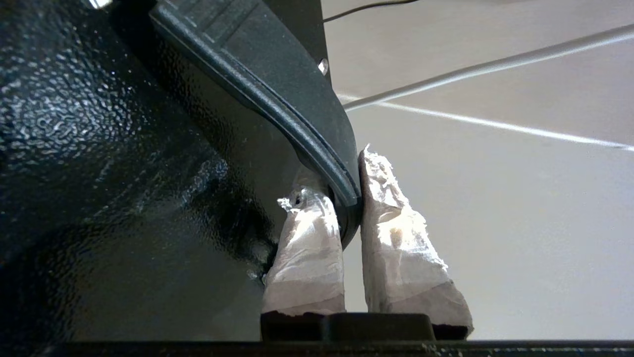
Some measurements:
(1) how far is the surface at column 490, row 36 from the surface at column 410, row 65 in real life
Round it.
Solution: About 9 centimetres apart.
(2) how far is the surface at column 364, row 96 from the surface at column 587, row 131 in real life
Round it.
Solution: About 29 centimetres apart.
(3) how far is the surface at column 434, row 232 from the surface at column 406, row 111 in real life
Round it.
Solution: About 18 centimetres apart.
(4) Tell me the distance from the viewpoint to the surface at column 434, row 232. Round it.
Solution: The surface at column 434, row 232 sits about 42 centimetres away.
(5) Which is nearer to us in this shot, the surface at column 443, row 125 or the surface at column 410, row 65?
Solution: Should be the surface at column 410, row 65.
